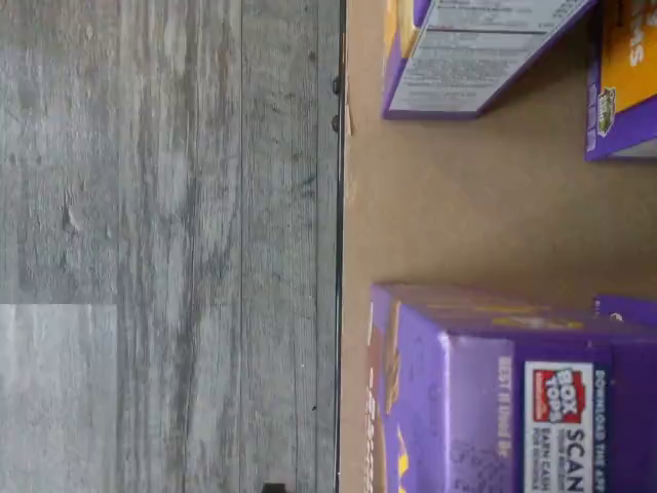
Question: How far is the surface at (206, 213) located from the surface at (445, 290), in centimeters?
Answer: Straight-line distance, the surface at (206, 213) to the surface at (445, 290): 18.6 cm.

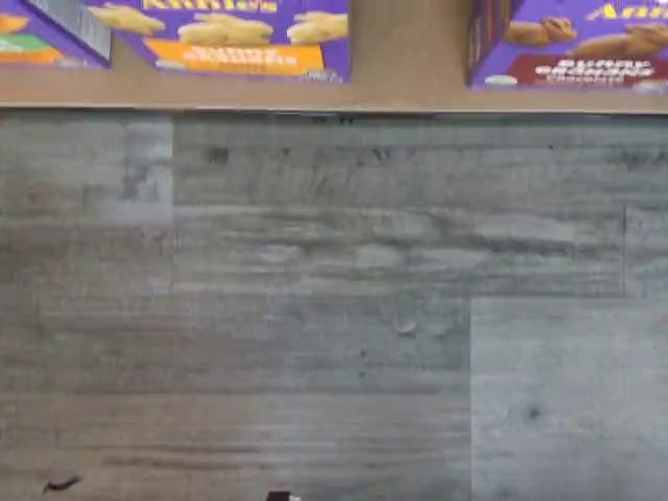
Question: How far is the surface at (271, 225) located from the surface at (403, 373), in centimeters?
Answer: Straight-line distance, the surface at (271, 225) to the surface at (403, 373): 16.4 cm.

